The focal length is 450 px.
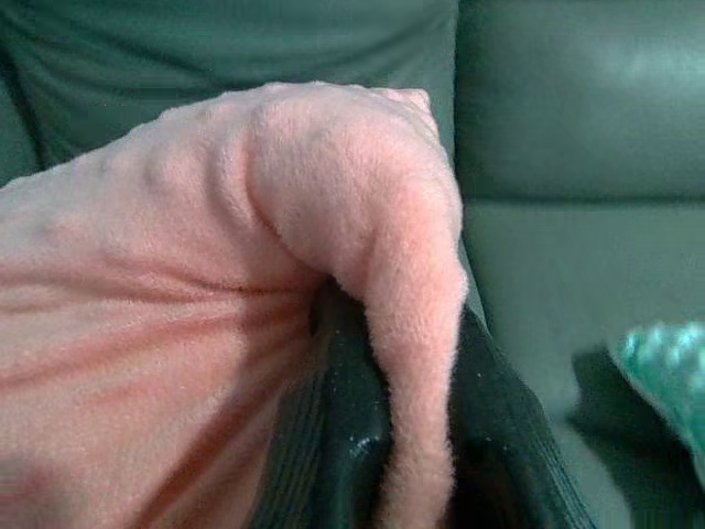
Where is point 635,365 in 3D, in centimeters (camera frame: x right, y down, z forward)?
(23.6, 8.9, 37.3)

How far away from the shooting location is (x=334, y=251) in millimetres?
74

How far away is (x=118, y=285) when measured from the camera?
10.1 cm

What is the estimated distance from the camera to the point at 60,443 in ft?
0.271

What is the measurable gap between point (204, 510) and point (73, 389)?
0.119 ft

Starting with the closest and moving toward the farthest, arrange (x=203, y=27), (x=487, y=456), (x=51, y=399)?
1. (x=487, y=456)
2. (x=51, y=399)
3. (x=203, y=27)

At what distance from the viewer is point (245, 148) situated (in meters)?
0.091

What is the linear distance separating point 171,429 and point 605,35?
1.915 ft

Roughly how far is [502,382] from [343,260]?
0.099ft

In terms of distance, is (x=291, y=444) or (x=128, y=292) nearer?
(x=291, y=444)

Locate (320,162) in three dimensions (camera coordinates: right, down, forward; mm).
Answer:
(-6, -16, 76)

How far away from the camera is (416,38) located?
47.1 centimetres

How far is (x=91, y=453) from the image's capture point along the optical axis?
83mm

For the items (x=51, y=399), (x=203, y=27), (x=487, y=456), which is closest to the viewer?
(x=487, y=456)

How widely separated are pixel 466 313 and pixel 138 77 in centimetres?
47.3

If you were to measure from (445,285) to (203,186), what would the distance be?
0.193 ft

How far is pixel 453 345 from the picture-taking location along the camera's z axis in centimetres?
6.2

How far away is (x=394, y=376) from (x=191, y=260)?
0.188 ft

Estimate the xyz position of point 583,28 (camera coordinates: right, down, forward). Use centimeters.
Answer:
(25.4, -25.7, 49.1)

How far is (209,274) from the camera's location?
0.098 meters

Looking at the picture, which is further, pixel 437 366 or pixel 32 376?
pixel 32 376

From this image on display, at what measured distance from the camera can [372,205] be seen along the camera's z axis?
0.222ft

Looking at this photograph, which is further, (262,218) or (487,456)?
(262,218)
